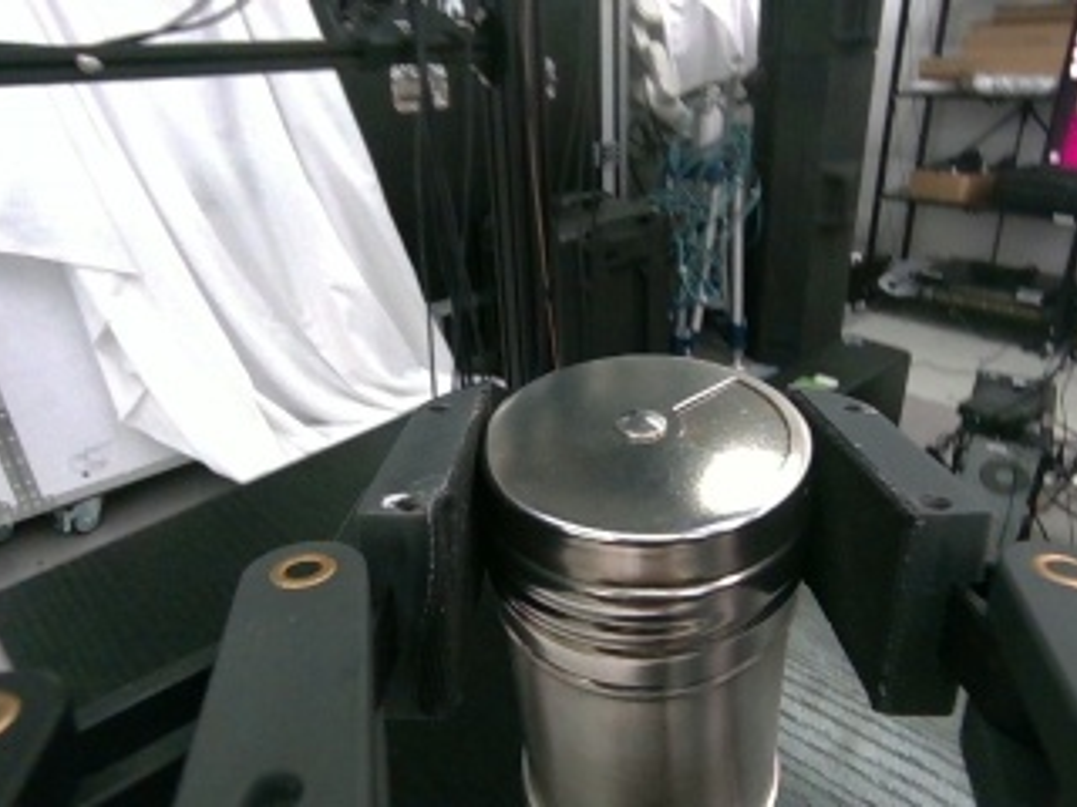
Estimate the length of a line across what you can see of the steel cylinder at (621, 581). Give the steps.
Actual size: about 3.2 cm
Endpoints: (493, 581), (795, 581)
Size in the image = 795 - 493 = 302 px
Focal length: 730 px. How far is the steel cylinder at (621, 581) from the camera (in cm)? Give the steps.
Depth = focal length * actual size / size in the image = 730 * 3.2 / 302 = 7.7 cm
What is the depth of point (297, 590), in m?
0.06
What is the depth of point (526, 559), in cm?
7.2
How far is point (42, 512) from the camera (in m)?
1.60
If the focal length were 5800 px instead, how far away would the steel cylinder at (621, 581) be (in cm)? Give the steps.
Depth = focal length * actual size / size in the image = 5800 * 3.2 / 302 = 61.5 cm
